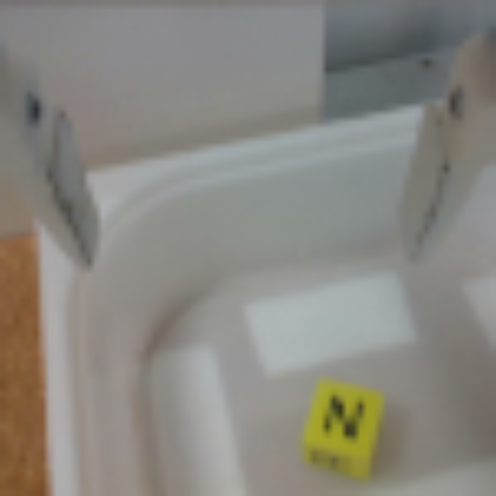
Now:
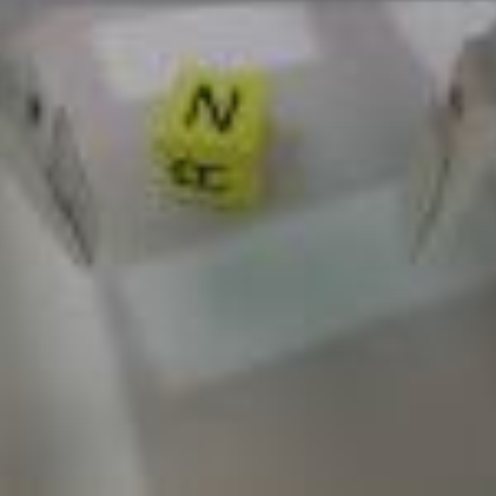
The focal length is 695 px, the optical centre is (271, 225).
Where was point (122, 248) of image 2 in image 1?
out of view
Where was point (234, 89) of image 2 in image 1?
[359, 401]
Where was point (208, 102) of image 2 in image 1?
[339, 410]
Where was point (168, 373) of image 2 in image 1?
out of view
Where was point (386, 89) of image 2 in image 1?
[466, 373]
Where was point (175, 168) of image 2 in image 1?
[314, 453]
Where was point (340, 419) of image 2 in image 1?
out of view
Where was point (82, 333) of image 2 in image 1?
out of view
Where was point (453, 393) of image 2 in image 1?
out of view
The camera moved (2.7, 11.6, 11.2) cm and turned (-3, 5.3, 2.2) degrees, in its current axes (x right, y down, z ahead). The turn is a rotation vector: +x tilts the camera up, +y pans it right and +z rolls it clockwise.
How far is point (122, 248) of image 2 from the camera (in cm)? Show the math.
In image 1: out of view, so can't triangulate
Estimated depth ≈ 24.8 cm
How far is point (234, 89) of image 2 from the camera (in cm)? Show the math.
In image 1: (359, 401)
Lens distortion: small
With the camera's turn undone = (359, 401) rotated by (3, -5.3, -2.2) degrees = (299, 359)
Parallax in y = 359 - 89 = 270 px
Pixels from centre = 359 - 225 = 134 px
Depth = (focal length * move down - pixels from centre * move ahead) / parallax = (695 * 11.6 - 134 * 11.2) / 270 = (8062 - 1500.8) / 270 = 6561.2 / 270 = 24.3 cm
